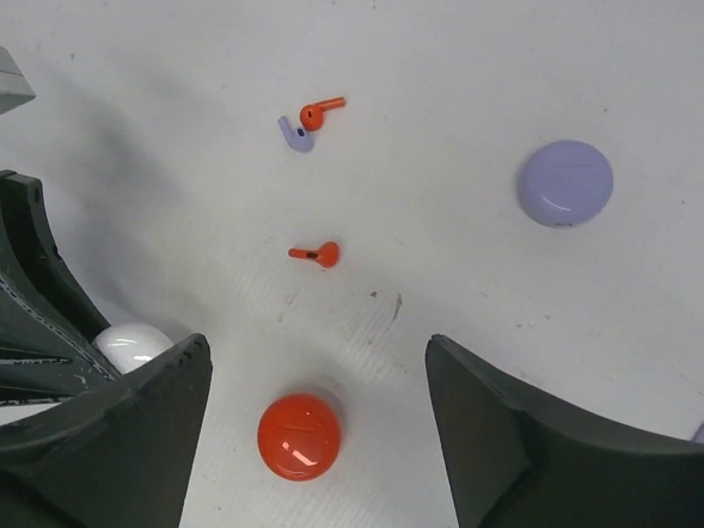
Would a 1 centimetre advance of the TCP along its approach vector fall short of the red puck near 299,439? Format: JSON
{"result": true}
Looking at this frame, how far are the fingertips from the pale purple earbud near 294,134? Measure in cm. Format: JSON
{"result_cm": 19.5}
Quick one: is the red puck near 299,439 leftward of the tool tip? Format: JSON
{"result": true}
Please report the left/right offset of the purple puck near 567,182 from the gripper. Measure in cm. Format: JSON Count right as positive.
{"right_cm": 13.8}
